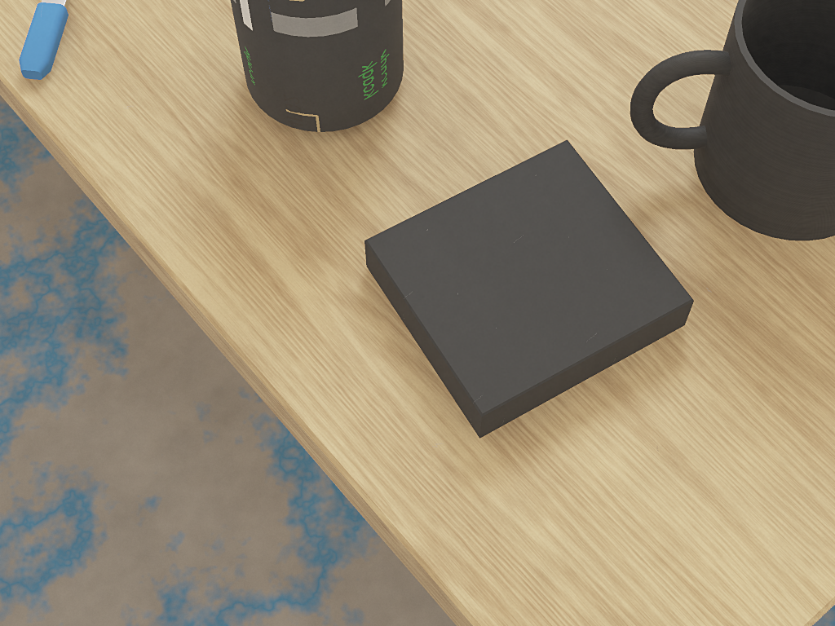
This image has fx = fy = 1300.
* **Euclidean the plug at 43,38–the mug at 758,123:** 338 mm
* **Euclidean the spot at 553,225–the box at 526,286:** 33 mm
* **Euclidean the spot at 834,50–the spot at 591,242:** 150 mm
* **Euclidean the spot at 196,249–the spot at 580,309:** 174 mm
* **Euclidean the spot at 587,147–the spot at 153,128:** 204 mm
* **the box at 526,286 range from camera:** 543 mm
